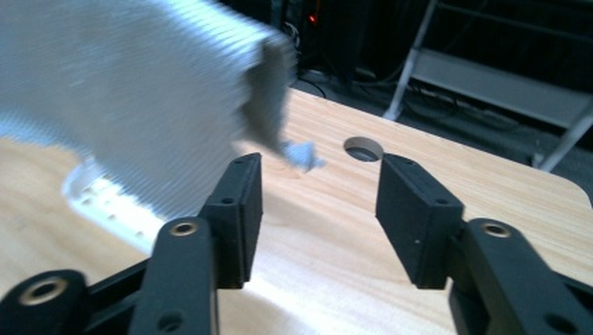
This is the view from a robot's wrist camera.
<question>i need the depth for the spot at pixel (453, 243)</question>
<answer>I'd estimate 71 mm.</answer>
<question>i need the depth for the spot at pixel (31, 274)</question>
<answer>I'd estimate 220 mm.</answer>
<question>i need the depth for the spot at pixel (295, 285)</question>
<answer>I'd estimate 231 mm.</answer>
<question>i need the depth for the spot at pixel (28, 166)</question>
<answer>I'd estimate 299 mm.</answer>
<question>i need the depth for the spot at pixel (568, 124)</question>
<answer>I'd estimate 1279 mm.</answer>
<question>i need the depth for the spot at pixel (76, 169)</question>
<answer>I'd estimate 265 mm.</answer>
